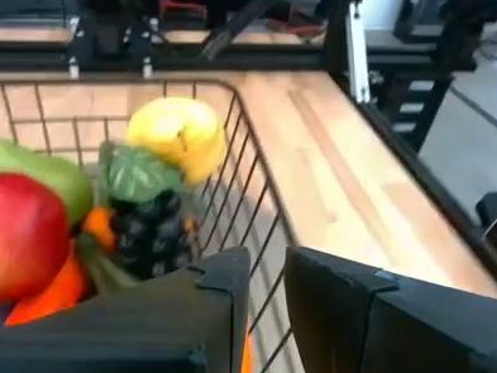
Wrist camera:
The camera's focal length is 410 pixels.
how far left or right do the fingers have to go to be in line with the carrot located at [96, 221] 105 mm to the left
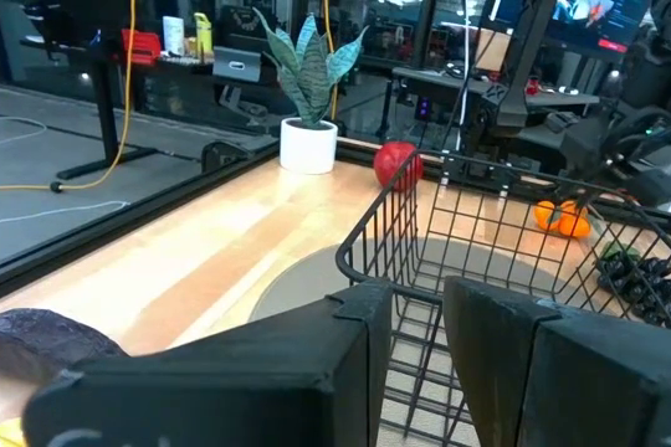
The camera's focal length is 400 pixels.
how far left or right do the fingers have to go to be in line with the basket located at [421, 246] 37 mm to the right
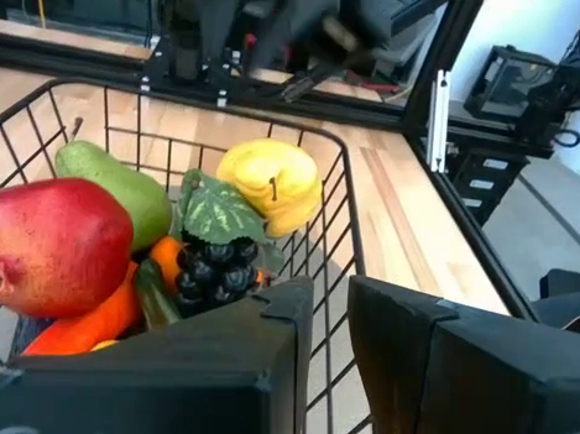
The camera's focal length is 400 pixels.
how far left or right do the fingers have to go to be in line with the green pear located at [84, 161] 151 mm to the left
